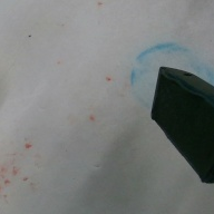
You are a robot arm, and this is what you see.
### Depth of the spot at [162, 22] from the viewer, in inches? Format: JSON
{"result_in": 6.9}

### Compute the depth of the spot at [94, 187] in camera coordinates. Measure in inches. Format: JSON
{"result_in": 5.4}

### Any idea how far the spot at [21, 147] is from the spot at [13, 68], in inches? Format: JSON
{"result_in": 2.7}

